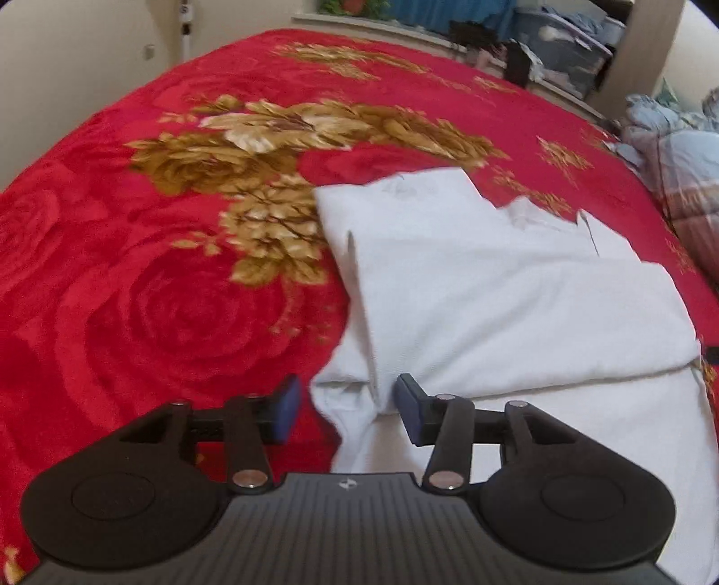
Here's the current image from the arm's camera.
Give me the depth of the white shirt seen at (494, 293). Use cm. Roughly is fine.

about 22cm

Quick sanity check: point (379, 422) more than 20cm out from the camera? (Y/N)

N

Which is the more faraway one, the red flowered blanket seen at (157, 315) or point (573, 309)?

point (573, 309)

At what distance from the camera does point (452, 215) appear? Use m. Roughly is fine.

about 0.27m

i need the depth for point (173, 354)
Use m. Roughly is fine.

about 0.17m

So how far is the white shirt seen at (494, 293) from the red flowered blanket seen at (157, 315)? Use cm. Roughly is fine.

about 22cm

